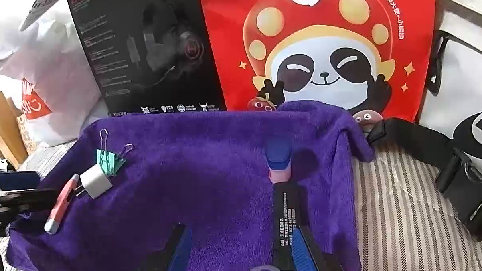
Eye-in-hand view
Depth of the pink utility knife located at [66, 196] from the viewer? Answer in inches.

About 9.5 in.

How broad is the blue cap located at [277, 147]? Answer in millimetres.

About 21 mm.

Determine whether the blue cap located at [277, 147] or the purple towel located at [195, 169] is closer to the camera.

The blue cap.

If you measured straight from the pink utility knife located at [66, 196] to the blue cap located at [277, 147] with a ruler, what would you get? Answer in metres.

About 0.248 m.

